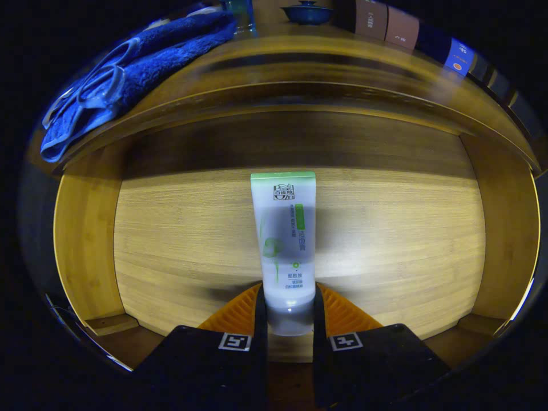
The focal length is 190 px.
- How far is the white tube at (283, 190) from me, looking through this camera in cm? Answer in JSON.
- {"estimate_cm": 10.2}
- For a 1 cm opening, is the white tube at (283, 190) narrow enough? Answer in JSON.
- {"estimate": false}
